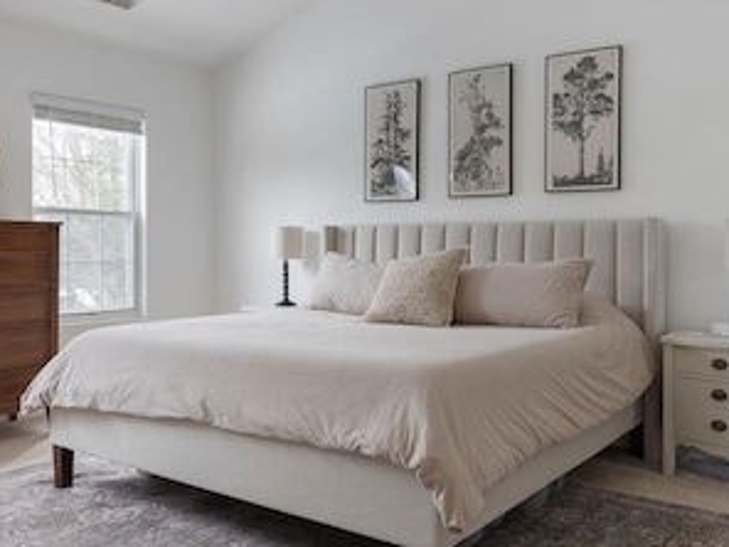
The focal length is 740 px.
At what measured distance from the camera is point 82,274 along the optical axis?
4870 mm

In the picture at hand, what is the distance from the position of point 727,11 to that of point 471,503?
2.88m

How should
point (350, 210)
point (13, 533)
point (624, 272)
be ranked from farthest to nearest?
point (350, 210) → point (624, 272) → point (13, 533)

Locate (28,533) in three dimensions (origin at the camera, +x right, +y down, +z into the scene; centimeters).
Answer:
(-124, 96, 269)

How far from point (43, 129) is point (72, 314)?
1.20 m

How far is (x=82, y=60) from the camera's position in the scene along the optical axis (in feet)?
15.6

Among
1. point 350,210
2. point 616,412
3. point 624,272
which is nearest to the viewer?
point 616,412

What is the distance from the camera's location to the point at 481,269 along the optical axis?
147 inches

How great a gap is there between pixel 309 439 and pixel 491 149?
2573 millimetres

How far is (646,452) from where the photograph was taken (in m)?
3.75

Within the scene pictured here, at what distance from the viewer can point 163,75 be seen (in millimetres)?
5324

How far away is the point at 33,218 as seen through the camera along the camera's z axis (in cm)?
455

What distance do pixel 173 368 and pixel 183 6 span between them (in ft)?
9.53

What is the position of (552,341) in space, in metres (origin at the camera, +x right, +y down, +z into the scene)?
(0.73, 0.26, 2.97)

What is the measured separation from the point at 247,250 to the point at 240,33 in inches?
61.9

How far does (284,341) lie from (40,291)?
79.5 inches

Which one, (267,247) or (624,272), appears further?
(267,247)

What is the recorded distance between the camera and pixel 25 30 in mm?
4443

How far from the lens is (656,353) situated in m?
3.73

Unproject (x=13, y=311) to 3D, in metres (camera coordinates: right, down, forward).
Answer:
(-1.92, 0.21, 3.95)

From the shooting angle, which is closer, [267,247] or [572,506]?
[572,506]

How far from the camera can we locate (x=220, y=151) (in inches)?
225

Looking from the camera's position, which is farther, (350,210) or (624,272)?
(350,210)
